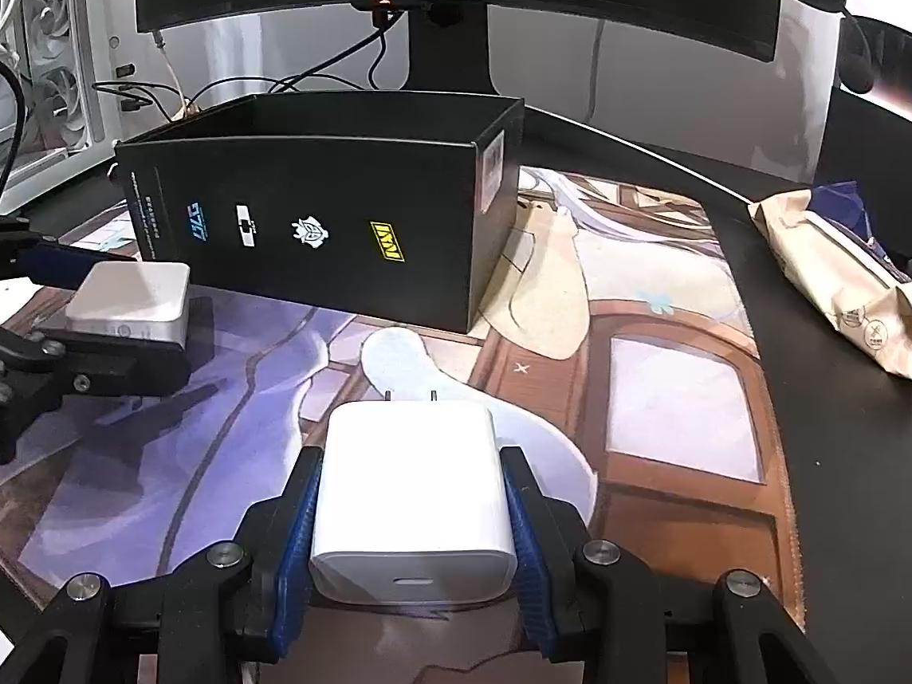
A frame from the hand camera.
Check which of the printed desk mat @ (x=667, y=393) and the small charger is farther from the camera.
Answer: The printed desk mat.
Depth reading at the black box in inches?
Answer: The depth is 7.0 inches.
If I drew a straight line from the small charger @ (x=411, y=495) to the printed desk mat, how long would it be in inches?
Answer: It comes to 4.4 inches.
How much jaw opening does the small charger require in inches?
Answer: Looks like 1.6 inches.
